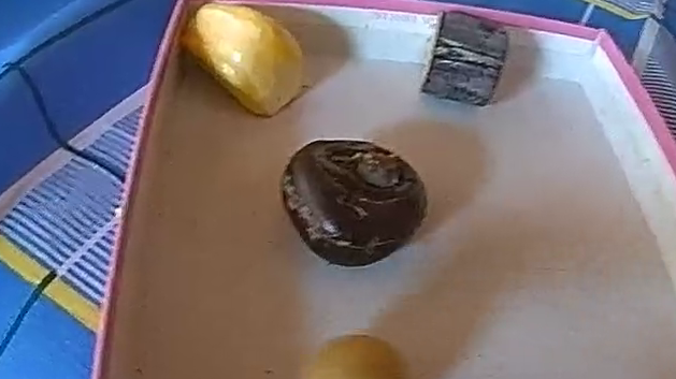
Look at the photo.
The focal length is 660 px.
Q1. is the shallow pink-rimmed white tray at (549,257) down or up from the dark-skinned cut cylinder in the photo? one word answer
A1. down

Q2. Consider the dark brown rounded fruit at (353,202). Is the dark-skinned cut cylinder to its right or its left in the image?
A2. right

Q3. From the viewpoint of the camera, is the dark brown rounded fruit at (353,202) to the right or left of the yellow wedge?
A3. right

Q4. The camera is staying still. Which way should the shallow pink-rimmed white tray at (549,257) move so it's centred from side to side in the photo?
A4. left

